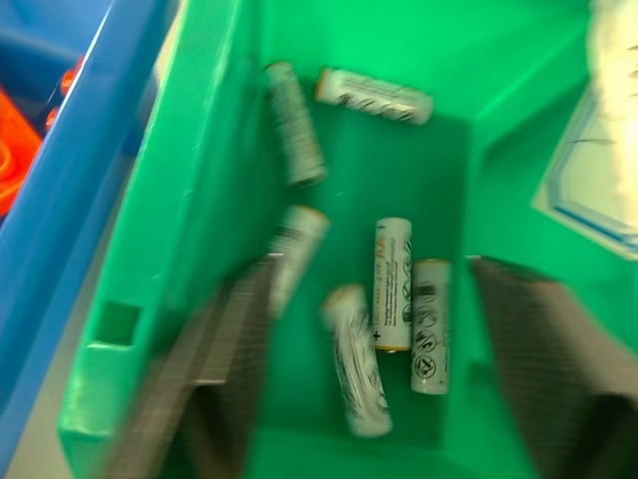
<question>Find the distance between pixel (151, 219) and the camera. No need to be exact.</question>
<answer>75 millimeters</answer>
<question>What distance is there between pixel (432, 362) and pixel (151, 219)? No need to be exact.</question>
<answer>147 millimeters</answer>
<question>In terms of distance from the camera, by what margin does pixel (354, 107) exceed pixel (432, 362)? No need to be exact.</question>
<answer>35 millimeters</answer>
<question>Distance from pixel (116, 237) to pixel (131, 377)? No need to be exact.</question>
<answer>26 millimeters</answer>
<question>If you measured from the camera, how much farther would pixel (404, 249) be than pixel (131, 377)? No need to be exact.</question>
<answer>125 millimeters</answer>
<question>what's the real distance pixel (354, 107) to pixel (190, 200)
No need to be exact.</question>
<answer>156 millimeters</answer>
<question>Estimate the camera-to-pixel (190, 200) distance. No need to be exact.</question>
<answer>79 millimeters</answer>
